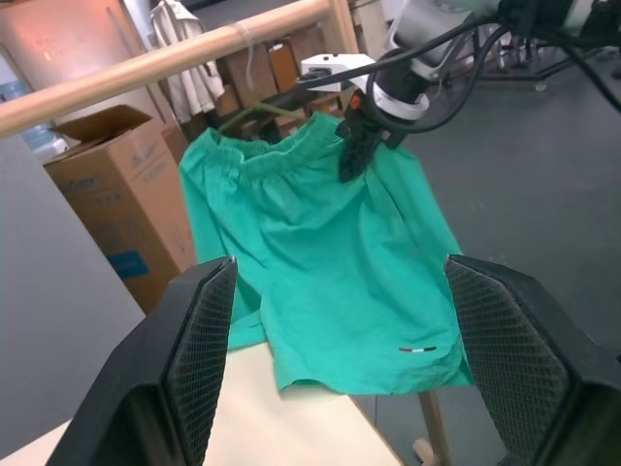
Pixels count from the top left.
1. Pixel (522, 286) or the teal-green fabric shorts seen at (330, 263), farther from camera?
The teal-green fabric shorts seen at (330, 263) is more distant.
2. Which one is closer to the lens, pixel (206, 214) or pixel (198, 392), in this image?
Pixel (198, 392) is the nearer one.
3. So which is further, pixel (214, 145) or pixel (539, 294)?
I think pixel (214, 145).
4. Is pixel (176, 416) nearer than 10 centimeters to the camera or not? Reply YES or NO.
YES
5. distance camera pixel (364, 309)
Pixel (364, 309) sits about 43.7 centimeters away.
